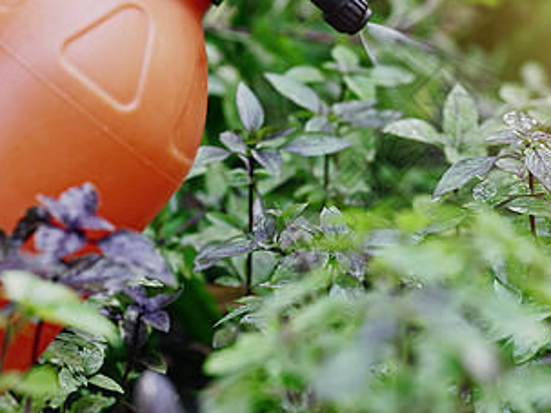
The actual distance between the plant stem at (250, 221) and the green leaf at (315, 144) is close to 6 cm.
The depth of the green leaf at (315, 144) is 62 cm.
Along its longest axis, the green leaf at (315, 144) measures 4 cm.
